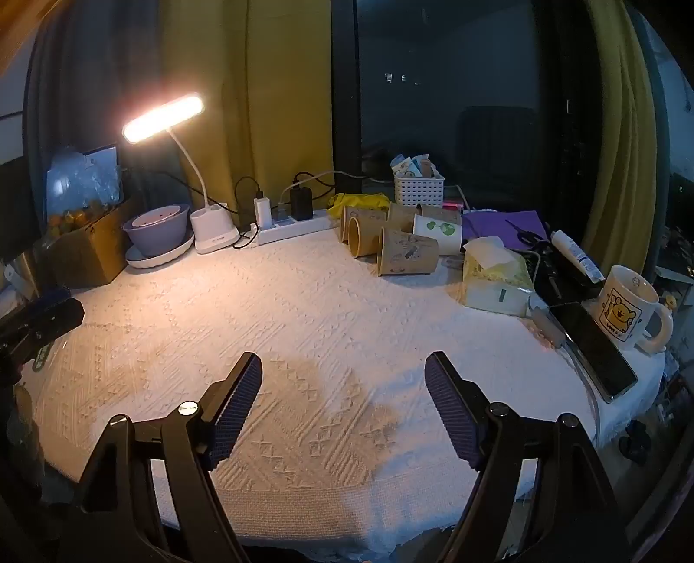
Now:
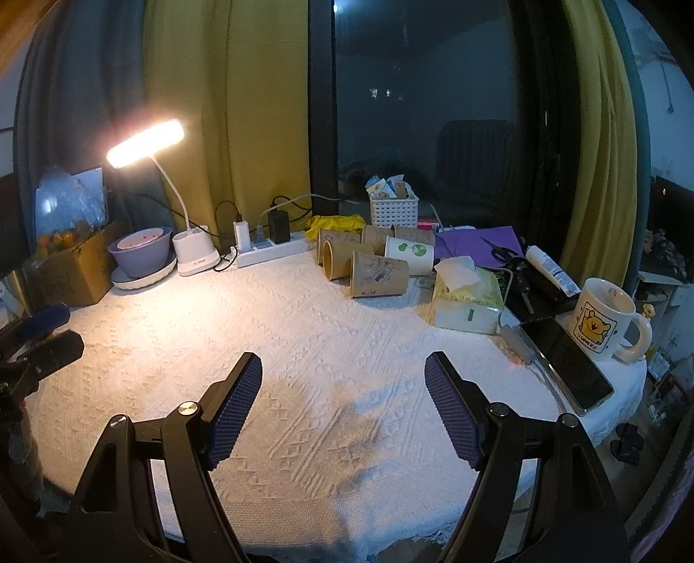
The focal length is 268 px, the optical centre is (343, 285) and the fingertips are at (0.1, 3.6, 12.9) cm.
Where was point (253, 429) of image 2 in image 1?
[280, 412]
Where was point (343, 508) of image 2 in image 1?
[378, 497]
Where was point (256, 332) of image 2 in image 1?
[281, 309]
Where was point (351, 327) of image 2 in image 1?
[380, 305]
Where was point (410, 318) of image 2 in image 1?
[441, 297]
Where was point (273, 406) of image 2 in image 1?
[301, 386]
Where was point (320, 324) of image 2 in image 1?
[348, 301]
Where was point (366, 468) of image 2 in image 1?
[402, 454]
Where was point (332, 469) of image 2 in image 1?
[365, 454]
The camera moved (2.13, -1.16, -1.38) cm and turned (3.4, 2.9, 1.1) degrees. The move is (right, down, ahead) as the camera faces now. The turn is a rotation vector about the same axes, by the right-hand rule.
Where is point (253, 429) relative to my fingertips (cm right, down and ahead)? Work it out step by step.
In image 1: (280, 412)
Lens distortion: too large to triangulate
Depth ≈ 21.9 cm
Right of the camera ≈ -8.6 cm
Down from the camera ≈ 13.9 cm
From the fingertips = (right, down, depth) − fingertips = (-8.6, 13.9, 21.9) − (0.1, 3.6, 12.9) = (-8.7, 10.3, 9.0) cm
Would closing now pinch that exact spot? no
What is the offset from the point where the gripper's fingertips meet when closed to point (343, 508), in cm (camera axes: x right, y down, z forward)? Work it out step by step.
In image 1: (378, 497)
Lens distortion: too large to triangulate
Depth ≈ 15.6 cm
Right of the camera ≈ 0.0 cm
Down from the camera ≈ 17.6 cm
From the fingertips = (right, down, depth) − fingertips = (0.0, 17.6, 15.6) − (0.1, 3.6, 12.9) = (-0.1, 14.0, 2.7) cm
Would closing now pinch that exact spot? no
